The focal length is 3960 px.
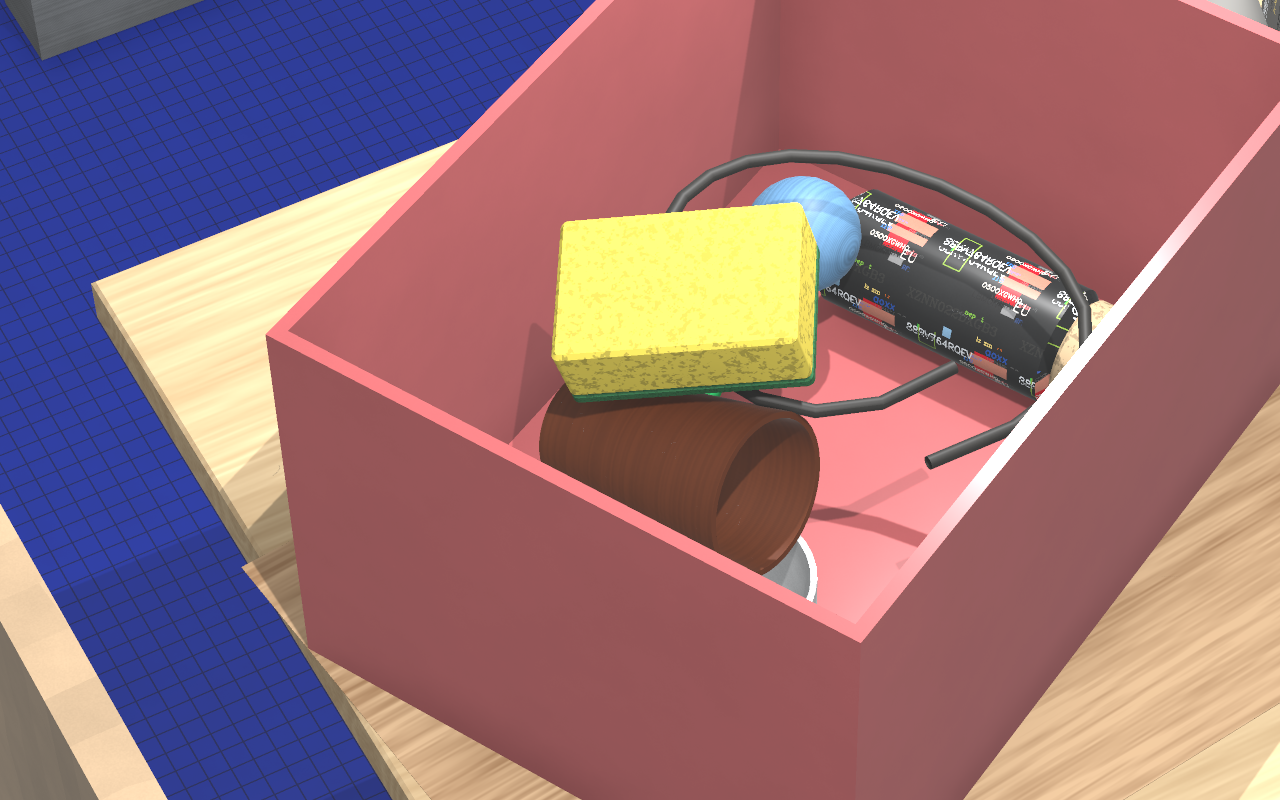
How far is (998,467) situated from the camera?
5.356ft

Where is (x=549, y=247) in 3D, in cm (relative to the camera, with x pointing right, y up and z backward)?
(-4.3, 7.2, -187.5)

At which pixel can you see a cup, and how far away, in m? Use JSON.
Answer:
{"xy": [694, 467], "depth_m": 1.721}

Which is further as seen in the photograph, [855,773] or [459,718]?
[459,718]

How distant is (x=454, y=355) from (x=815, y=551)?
198 millimetres

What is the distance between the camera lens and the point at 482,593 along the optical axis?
67.93 inches

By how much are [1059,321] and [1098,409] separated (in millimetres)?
191

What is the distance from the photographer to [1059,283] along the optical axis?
191.4 centimetres

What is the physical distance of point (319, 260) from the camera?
201.9cm

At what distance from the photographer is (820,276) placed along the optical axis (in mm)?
1903

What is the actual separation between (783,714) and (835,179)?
471 mm

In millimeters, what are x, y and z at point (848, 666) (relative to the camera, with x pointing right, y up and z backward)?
(84, -107, -1591)

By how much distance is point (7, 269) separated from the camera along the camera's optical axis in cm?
312.4

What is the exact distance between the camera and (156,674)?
285.8 centimetres

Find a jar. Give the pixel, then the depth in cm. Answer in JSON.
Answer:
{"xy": [961, 296], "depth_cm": 191.6}

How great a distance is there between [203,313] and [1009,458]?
0.523m

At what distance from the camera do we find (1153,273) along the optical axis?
1702 mm

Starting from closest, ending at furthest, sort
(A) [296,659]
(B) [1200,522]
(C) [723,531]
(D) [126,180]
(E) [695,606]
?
(E) [695,606] < (C) [723,531] < (B) [1200,522] < (A) [296,659] < (D) [126,180]

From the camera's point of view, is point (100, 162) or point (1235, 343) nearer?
point (1235, 343)
